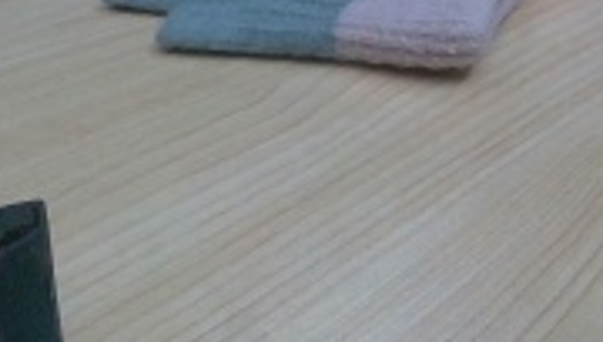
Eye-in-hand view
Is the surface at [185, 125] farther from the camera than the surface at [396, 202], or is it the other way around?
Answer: surface at [185, 125]
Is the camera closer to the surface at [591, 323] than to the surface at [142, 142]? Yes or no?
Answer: yes
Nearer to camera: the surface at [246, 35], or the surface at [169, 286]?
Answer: surface at [169, 286]
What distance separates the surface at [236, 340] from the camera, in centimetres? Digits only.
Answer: 16.0
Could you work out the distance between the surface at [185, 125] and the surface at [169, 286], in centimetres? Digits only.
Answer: 6.9
